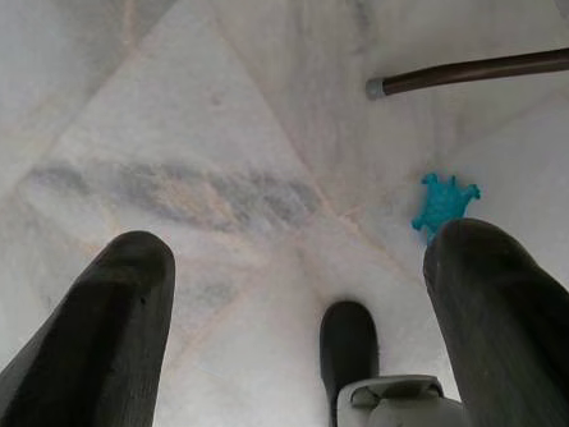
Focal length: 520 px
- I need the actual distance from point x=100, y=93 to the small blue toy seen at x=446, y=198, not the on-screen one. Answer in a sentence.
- The straight-line distance between point x=100, y=93 and the small blue toy seen at x=446, y=198 is 0.463 metres.
